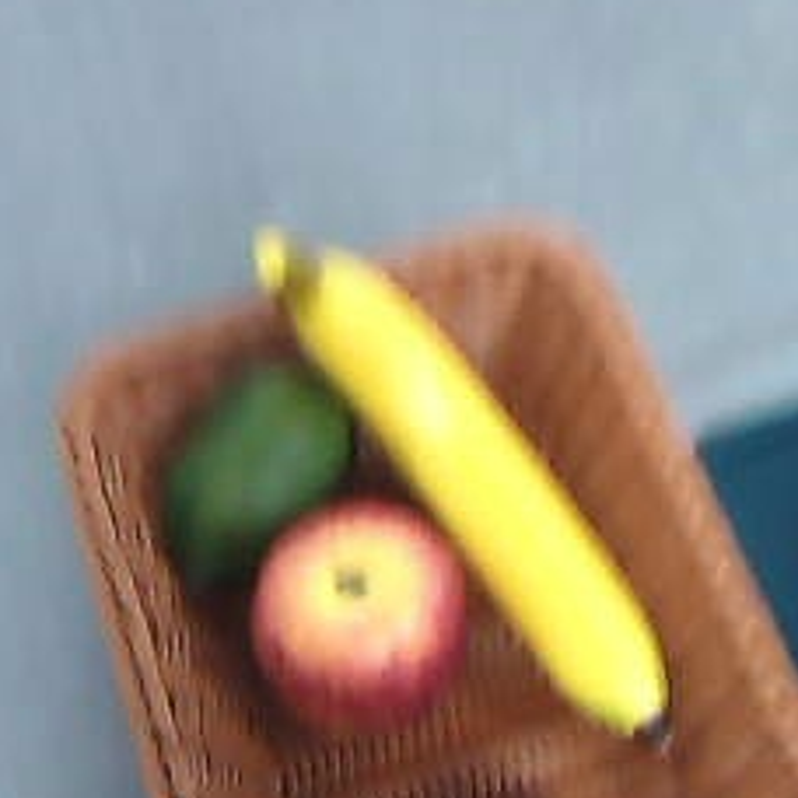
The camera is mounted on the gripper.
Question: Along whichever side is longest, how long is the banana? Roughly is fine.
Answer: approx. 0.19 m

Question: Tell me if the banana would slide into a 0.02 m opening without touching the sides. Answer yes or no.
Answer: no

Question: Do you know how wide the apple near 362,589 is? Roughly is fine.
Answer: approx. 0.07 m

